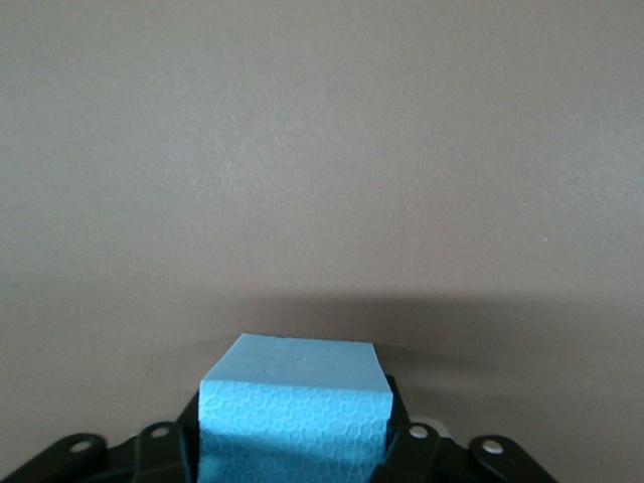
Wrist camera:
How much extra distance from the camera does the spot at x=42, y=251 have compared with the spot at x=486, y=461? A rough figure will do. Reply in plain English. Answer: It's 8 cm farther away.
How far from the camera would you say the spot at x=261, y=290 is? A rough figure will do. Reply in plain English. Answer: Close to 18 cm.
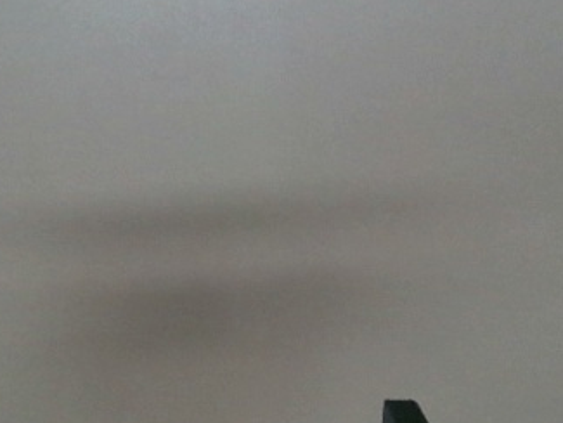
How far from the camera would you say the spot at x=92, y=186 is? A rough figure will do. Reply in plain English. Answer: Close to 54 cm.
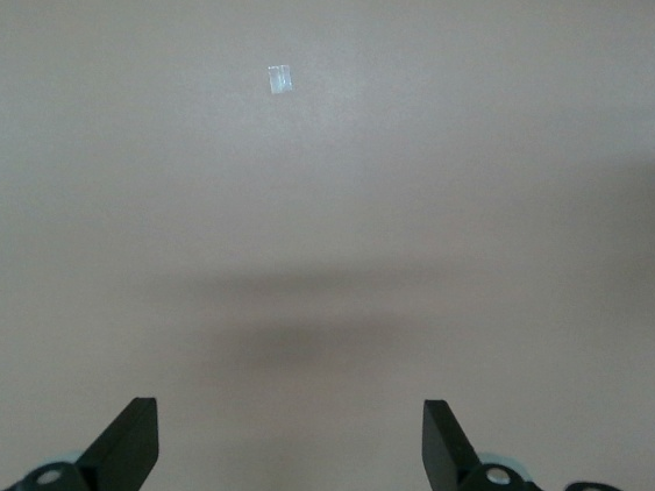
How far from the camera would you say the spot at x=87, y=292 is? A rough figure will do. Reply in plain English. Answer: Close to 55 cm.
